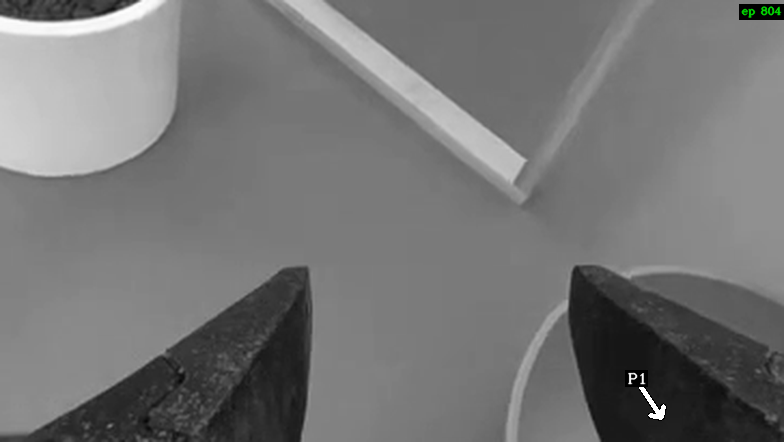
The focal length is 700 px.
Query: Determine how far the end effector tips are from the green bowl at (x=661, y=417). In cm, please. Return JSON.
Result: {"value_cm": 3.9}
